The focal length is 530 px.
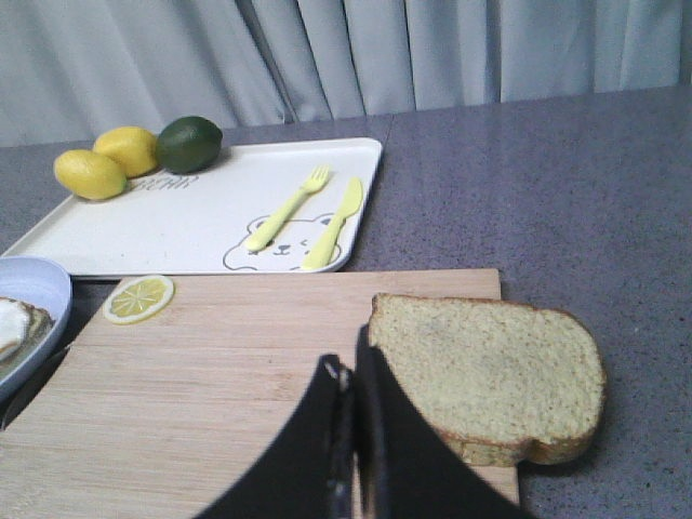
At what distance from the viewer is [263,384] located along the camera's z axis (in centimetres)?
35.8

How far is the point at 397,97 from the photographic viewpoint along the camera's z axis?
733 millimetres

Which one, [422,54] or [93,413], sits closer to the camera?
[93,413]

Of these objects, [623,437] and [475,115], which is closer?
[623,437]

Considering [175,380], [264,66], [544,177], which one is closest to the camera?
[175,380]

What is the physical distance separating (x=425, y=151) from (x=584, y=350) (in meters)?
0.36

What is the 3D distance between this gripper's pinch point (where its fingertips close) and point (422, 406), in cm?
20.0

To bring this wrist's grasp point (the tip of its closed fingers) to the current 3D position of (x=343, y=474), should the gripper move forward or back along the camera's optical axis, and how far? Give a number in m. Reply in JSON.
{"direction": "back", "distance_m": 0.041}

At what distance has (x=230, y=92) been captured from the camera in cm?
78.8

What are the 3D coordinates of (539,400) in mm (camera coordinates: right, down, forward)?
(108, 84, 293)

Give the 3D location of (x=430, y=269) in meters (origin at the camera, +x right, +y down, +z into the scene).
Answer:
(0.075, 0.019, 0.449)

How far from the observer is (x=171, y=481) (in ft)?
1.02

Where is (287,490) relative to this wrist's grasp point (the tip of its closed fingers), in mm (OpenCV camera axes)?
(-10, -1, -49)

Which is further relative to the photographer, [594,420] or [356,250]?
[356,250]

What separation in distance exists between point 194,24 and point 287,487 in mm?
767

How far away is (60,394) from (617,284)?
1.354 feet

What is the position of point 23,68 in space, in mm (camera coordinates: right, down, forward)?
(-481, -269, 809)

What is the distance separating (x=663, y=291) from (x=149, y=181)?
57.4 cm

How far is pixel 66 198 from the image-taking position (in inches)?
27.16

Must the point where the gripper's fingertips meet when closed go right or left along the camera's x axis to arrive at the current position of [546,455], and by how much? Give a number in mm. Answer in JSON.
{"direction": "right", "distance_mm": 102}

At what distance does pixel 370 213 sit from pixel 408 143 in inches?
6.22

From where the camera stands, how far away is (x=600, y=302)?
0.39 metres

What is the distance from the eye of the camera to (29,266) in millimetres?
515

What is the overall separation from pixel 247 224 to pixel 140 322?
6.36 inches

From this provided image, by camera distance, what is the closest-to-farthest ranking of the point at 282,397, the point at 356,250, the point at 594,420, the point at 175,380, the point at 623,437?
the point at 594,420 < the point at 623,437 < the point at 282,397 < the point at 175,380 < the point at 356,250

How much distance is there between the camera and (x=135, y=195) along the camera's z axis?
0.66 metres

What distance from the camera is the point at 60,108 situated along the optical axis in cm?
84.4
